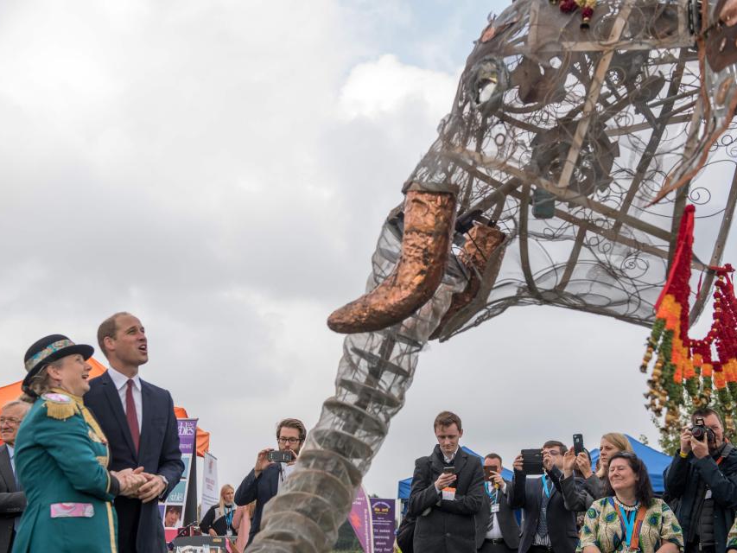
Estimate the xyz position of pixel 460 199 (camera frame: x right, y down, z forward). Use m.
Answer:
(0.44, -0.36, 4.56)

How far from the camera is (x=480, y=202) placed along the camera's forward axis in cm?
461

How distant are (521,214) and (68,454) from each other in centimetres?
233

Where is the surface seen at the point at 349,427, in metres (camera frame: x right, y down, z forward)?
(-0.08, 0.67, 4.28)

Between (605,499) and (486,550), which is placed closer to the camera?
(605,499)

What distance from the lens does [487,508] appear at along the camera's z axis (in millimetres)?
7833

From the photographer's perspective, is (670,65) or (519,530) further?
(519,530)

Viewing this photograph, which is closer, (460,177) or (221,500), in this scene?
(460,177)

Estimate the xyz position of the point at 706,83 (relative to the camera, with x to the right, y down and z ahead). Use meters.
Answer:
(1.26, -0.72, 3.61)

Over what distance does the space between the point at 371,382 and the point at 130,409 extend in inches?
46.1

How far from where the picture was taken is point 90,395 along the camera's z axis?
4.57 m

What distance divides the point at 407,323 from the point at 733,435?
60.4 inches

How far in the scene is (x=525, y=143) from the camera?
4.29 m

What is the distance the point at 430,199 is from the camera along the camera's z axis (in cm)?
422

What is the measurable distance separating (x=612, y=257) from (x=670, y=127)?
2.36 ft

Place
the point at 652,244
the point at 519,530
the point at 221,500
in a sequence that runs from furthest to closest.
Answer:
1. the point at 221,500
2. the point at 519,530
3. the point at 652,244

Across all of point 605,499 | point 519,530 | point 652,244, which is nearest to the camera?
point 652,244

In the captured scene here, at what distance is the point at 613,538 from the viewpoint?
580 cm

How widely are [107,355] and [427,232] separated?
1.65 metres

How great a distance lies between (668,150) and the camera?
172 inches

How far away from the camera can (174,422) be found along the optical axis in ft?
15.8

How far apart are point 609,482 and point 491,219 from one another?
2.39m

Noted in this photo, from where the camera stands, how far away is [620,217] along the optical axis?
4.48 meters
